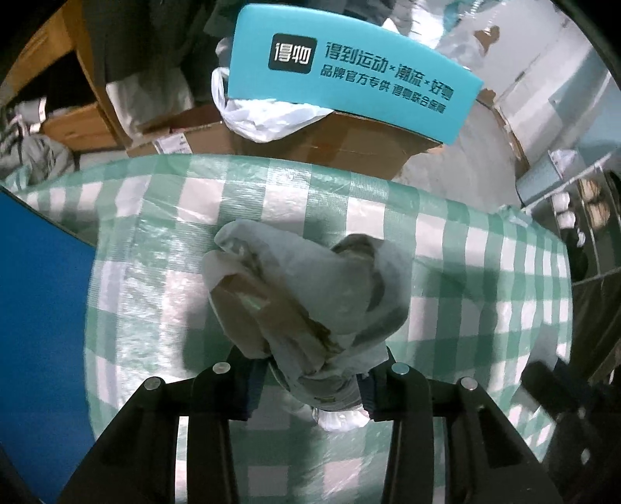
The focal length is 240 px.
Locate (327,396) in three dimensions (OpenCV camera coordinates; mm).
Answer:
(8, 58, 90)

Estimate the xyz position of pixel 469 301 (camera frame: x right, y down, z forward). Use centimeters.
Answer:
(15.0, 3.8, 18.5)

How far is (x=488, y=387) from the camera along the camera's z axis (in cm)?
17.4

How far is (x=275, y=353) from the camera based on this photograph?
0.079 metres

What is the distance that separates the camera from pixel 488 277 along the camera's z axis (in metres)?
0.190

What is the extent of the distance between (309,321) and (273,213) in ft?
0.346

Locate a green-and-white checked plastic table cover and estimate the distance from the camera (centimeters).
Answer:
(466, 271), 18.5 centimeters

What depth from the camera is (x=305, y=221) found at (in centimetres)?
16.4

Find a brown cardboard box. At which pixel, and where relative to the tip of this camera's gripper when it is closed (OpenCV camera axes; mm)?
(348, 144), offset (64, -225, 219)

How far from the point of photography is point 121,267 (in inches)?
4.92

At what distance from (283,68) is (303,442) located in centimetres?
37.2

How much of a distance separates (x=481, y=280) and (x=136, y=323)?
11.37 inches

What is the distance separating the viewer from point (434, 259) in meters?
0.180

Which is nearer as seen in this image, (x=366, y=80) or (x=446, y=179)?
(x=366, y=80)

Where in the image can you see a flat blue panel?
[38, 310]

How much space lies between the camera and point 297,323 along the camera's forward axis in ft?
0.230

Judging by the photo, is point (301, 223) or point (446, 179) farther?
point (446, 179)

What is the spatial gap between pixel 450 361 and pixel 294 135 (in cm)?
35.7

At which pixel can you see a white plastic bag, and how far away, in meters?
[264, 116], 0.257 meters

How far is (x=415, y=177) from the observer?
67.7cm

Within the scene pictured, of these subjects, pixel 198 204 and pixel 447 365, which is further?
pixel 447 365
